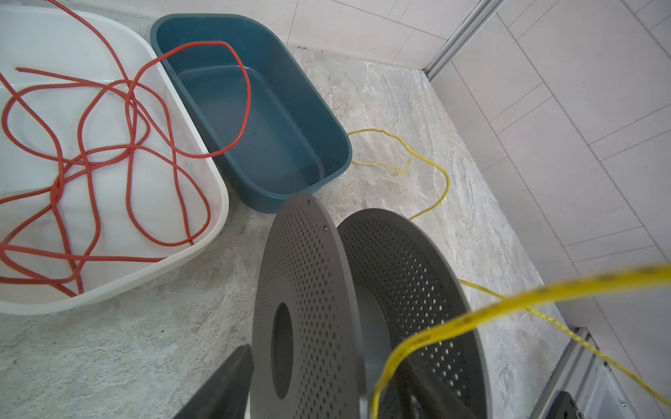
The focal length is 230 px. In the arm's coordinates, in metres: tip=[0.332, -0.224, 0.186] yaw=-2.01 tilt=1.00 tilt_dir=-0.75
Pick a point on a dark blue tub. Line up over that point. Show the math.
Dark blue tub: pixel (254, 197)
Spot straight below the gripper: (322, 358)
Gap right in the image ≈ -0.019 m
Gap up in the image ≈ 0.139 m
Image right, in the arm's axes = (cos(yaw), sin(yaw)) = (cos(-2.01), sin(-2.01)) = (-0.425, -0.905)
Image up, in the arm's axes = (-sin(yaw), cos(yaw)) = (0.905, -0.425)
Move = gap right * image right + gap up * image up = -0.019 * (-0.425, -0.905) + 0.139 * (0.905, -0.425) = (0.134, -0.042) m
New position = tip + move = (0.332, -0.224) + (0.134, -0.042) = (0.466, -0.266) m
Length of the move = sqrt(0.134^2 + (-0.042)^2) = 0.140 m
Lined up already (within 0.02 m)? 0.140 >= 0.02, so no
